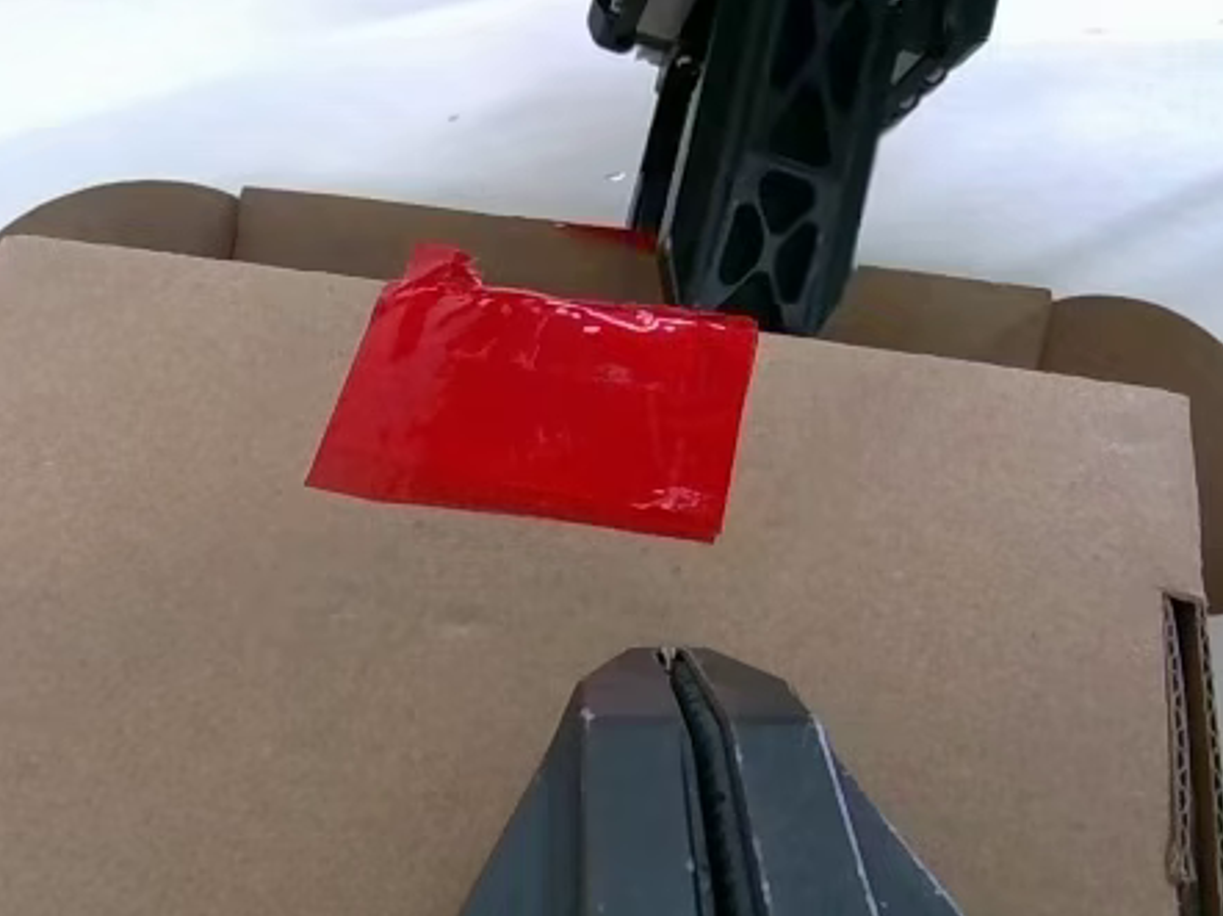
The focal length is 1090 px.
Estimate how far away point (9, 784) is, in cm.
9.8
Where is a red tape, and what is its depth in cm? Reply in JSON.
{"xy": [491, 399], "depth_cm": 12.2}
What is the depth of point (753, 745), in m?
0.073
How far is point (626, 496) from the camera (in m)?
0.116
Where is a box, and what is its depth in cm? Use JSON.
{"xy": [123, 740], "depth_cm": 10.0}
